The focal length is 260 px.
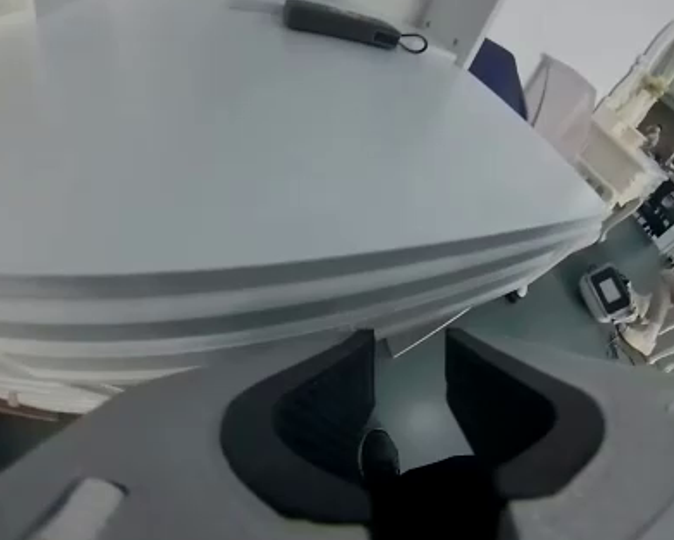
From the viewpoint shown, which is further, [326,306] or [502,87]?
[502,87]

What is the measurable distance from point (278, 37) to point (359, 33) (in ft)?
0.366

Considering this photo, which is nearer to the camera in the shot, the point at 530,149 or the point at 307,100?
the point at 307,100

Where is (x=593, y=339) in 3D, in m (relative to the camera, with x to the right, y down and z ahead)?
(1.268, 0.459, 0.958)

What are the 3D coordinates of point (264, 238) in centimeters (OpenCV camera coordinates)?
(-2.8, -1.1, 10.4)

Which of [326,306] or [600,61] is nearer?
[326,306]

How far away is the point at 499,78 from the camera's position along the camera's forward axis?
522mm

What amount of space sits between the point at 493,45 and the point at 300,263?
0.830m

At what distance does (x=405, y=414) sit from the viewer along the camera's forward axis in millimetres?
738

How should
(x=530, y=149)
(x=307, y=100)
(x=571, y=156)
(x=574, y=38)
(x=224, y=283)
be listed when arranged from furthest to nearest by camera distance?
(x=571, y=156) > (x=574, y=38) > (x=530, y=149) > (x=307, y=100) > (x=224, y=283)

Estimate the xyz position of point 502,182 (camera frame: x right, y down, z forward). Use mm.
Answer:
(125, -64, 164)

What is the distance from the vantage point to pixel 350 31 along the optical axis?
24.8 centimetres

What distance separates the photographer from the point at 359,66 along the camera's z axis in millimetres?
217

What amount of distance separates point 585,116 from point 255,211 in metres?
1.371

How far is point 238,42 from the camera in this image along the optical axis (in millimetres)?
194

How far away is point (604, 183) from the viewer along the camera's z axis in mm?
716

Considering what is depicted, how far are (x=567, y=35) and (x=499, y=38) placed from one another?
32.2 cm

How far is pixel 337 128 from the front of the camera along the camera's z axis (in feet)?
0.499

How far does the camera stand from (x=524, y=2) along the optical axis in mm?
336

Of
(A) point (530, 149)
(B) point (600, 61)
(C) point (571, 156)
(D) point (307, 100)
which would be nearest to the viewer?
(D) point (307, 100)

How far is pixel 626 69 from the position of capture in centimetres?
47.5

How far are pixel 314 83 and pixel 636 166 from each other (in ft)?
4.412

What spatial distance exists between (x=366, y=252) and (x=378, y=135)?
0.313 feet
